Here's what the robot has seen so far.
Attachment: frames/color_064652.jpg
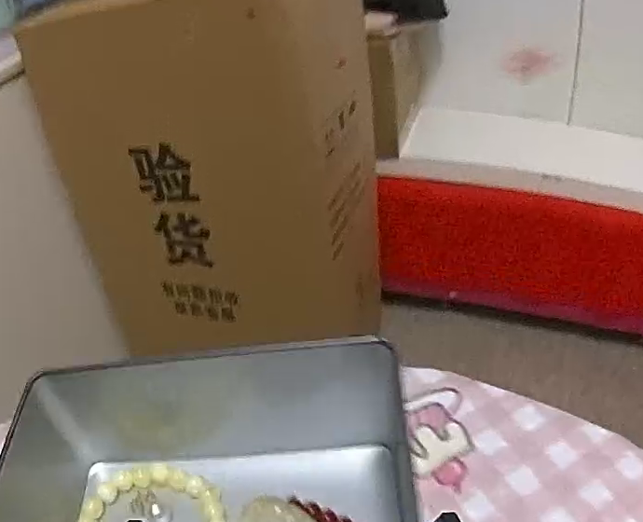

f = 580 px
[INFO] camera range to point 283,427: 9.1 in.
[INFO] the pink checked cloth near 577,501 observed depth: 8.3 in.
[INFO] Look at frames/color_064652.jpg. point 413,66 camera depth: 48.8 in.
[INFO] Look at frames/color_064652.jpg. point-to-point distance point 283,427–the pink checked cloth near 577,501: 5.1 in.
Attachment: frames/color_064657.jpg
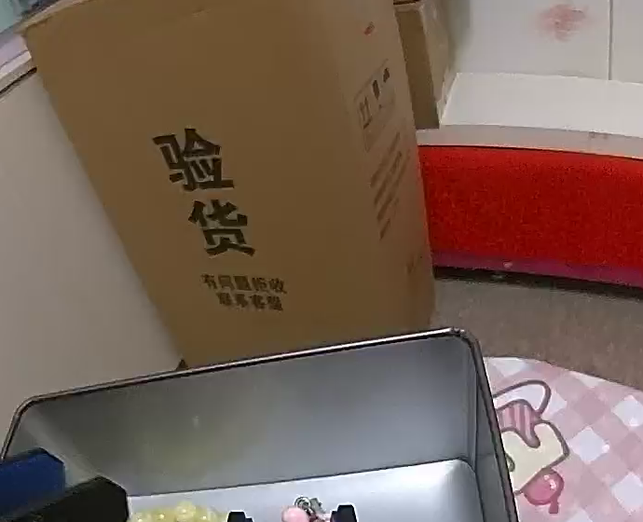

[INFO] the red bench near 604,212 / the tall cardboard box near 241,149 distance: 27.5 in.
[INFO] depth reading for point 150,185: 33.7 in.
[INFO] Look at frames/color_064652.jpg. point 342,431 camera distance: 9.2 in.
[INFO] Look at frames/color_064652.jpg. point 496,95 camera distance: 52.6 in.
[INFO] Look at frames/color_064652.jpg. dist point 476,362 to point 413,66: 26.3 in.
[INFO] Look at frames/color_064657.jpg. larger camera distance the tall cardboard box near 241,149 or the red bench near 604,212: The red bench.
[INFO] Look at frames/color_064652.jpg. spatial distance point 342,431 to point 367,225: 34.1 in.
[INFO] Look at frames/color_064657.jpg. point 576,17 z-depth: 44.6 in.
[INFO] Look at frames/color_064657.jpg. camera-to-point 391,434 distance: 7.1 in.
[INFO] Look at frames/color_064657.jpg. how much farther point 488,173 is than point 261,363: 35.7 in.
